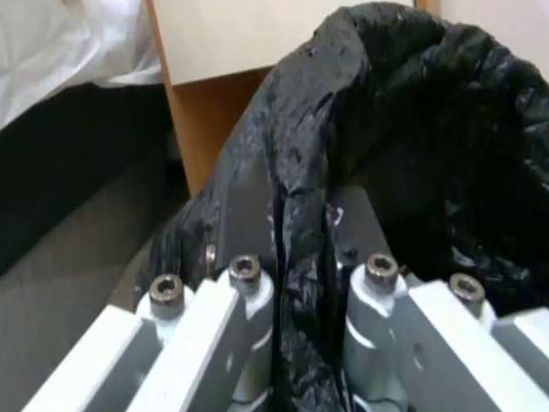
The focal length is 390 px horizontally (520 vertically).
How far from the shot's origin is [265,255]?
0.093 metres

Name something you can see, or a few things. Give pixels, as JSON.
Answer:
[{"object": "black bag", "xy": [445, 132]}]

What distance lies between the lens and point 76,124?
0.574 m

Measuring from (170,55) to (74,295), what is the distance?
0.335m

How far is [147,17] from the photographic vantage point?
66.6 centimetres

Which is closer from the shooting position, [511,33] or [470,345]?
[470,345]

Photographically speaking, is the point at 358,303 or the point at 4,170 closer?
the point at 358,303

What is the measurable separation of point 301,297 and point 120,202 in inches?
29.60

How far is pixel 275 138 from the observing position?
123mm

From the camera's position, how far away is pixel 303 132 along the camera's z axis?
118mm

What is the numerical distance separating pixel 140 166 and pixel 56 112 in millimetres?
318

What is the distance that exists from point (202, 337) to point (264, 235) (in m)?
0.031

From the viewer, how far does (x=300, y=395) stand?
0.308ft

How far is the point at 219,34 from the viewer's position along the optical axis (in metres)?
0.573

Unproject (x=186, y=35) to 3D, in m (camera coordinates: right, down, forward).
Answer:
(-0.138, -0.199, 0.595)

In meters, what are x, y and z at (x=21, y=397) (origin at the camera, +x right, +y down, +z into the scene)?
(-0.345, 0.195, 0.521)

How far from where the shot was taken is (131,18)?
63.2 cm

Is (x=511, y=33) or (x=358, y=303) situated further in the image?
(x=511, y=33)
